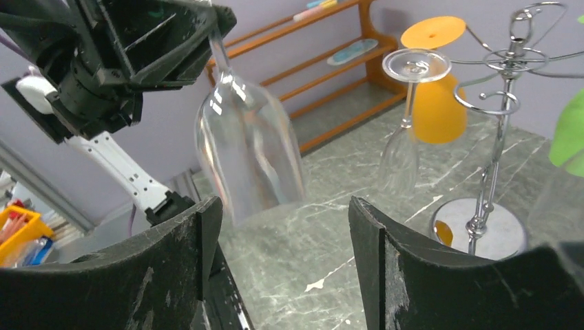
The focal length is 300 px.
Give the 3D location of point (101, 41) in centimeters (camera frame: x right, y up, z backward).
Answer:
(-14.5, 9.1, -21.9)

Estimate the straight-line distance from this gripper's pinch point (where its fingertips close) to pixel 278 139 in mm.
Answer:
58

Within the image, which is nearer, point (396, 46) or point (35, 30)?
point (35, 30)

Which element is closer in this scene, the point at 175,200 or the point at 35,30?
the point at 35,30

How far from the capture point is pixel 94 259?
7.1 cm

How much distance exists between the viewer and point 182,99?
30.72 inches

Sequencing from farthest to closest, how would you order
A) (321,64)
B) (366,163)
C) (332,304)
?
(321,64), (366,163), (332,304)

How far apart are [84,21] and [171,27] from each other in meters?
0.070

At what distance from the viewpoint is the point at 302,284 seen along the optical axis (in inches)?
20.79

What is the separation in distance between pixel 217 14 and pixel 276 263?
1.575 feet

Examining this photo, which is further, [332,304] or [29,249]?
[29,249]

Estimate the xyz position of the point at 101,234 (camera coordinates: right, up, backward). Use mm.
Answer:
(-511, -184, -772)

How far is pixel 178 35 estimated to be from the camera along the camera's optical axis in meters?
0.203

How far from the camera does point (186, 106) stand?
2.608 feet

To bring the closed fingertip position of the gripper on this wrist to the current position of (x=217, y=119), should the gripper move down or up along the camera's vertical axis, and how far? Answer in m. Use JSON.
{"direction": "up", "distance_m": 0.046}

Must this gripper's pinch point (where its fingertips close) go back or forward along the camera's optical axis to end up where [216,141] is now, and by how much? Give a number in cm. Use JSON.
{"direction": "forward", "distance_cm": 4.1}

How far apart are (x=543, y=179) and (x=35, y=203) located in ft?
4.281

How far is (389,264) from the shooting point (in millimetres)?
84

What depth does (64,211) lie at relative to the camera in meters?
0.746

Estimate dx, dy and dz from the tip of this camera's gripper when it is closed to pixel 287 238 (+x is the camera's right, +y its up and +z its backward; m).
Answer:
(-0.015, -0.134, -0.464)

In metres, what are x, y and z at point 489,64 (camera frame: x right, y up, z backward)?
(0.205, 0.105, -0.316)

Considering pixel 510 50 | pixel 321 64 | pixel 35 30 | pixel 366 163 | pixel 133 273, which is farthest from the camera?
pixel 321 64

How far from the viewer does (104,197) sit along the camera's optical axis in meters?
0.798

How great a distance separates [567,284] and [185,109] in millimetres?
847

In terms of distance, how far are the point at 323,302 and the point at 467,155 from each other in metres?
0.444

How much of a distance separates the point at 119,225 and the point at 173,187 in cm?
16.5

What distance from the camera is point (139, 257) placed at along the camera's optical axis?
0.242 feet
